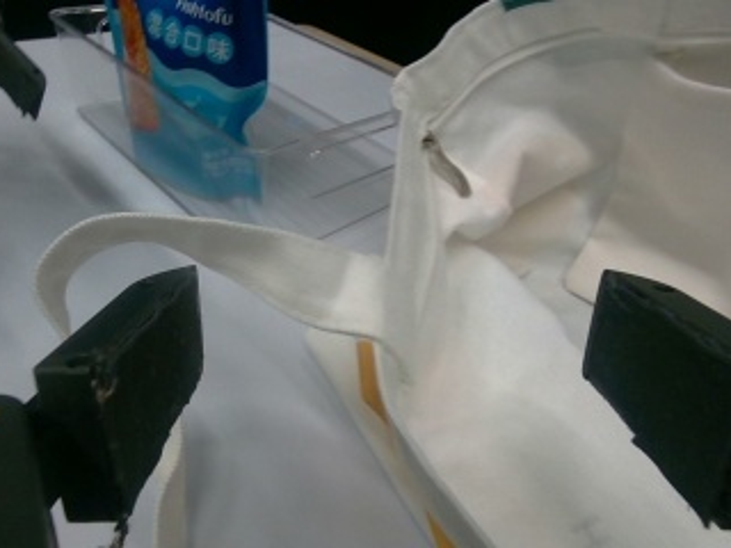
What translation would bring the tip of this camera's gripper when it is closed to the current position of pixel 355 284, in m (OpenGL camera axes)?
(-0.007, 0.004, -0.025)

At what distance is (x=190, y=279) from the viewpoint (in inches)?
3.37

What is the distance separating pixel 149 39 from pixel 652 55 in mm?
265

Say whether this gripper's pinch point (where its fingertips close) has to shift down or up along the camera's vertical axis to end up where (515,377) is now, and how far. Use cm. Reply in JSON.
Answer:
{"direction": "down", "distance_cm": 2.9}

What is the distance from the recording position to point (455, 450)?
0.503 feet

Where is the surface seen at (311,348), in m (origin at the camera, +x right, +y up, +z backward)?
(-0.027, -0.036, -0.242)

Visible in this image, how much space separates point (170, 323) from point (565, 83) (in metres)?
0.24

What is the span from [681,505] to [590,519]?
0.085 feet

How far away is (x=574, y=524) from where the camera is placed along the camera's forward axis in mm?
143

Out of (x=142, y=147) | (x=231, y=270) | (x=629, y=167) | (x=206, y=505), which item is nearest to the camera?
(x=231, y=270)

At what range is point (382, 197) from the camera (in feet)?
1.18

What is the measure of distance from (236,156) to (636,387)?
0.22 metres

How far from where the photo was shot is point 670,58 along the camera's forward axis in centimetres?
23.3

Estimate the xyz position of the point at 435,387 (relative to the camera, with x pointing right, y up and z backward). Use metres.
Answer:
(0.025, -0.041, -0.182)

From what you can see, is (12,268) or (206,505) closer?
(206,505)

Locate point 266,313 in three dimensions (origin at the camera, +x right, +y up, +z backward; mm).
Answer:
(-54, -22, -266)

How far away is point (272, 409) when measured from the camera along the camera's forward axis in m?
0.22

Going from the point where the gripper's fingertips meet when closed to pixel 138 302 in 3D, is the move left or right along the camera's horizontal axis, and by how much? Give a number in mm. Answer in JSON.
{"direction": "left", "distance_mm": 40}

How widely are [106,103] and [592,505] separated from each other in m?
0.38

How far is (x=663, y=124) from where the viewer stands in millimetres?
247

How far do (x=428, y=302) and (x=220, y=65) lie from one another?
18.4 cm

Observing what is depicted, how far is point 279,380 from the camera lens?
0.771 ft

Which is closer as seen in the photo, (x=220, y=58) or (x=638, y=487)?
(x=638, y=487)

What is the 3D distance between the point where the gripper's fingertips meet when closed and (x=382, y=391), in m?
0.03

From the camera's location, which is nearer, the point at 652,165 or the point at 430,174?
the point at 430,174

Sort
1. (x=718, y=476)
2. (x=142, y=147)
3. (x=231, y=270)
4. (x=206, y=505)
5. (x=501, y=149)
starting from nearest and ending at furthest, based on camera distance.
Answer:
(x=718, y=476) → (x=231, y=270) → (x=206, y=505) → (x=501, y=149) → (x=142, y=147)

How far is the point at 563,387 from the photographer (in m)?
0.16
